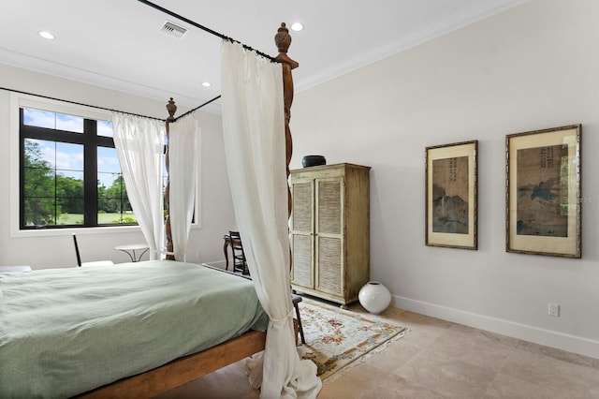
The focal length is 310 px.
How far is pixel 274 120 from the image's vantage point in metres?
2.01

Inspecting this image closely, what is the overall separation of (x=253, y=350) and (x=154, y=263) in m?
1.49

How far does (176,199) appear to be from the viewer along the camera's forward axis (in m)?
3.11

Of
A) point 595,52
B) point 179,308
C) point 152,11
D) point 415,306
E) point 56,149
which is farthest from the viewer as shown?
point 56,149

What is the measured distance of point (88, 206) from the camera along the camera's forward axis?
4.45 meters

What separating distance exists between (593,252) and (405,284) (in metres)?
1.72

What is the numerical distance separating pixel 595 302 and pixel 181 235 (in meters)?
3.70

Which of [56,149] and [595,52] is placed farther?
[56,149]

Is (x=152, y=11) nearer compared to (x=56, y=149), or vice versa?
(x=152, y=11)

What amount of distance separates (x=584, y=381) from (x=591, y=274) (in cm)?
85

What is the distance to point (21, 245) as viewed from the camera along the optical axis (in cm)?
383

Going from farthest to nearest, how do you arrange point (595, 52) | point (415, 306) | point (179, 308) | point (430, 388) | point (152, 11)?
point (415, 306), point (152, 11), point (595, 52), point (430, 388), point (179, 308)

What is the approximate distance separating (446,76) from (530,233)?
1.81 m

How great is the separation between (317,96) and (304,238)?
2.18 metres

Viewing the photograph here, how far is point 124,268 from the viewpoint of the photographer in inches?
108

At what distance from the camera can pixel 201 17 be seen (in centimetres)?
315

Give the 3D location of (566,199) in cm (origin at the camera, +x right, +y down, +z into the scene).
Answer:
(227, 0, 261)

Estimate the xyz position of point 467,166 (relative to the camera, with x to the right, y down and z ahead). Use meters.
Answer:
(1.74, -0.34, 3.17)

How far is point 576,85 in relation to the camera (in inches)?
103

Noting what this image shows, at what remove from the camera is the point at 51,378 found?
1306mm

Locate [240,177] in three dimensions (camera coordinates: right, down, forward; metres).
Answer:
(-0.36, -0.13, 1.87)

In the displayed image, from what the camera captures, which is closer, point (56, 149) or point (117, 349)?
point (117, 349)

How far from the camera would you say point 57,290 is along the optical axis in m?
2.08
